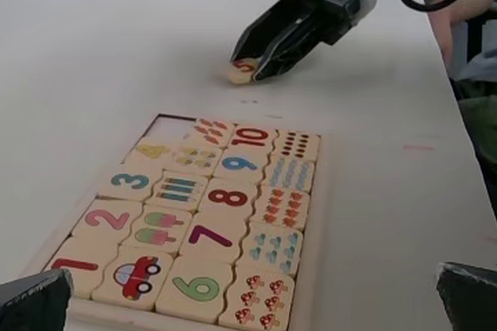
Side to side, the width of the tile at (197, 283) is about 1.0 in.
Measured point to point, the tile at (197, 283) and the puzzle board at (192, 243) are 1.1 in apart.
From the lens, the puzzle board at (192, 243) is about 10.3 in away.
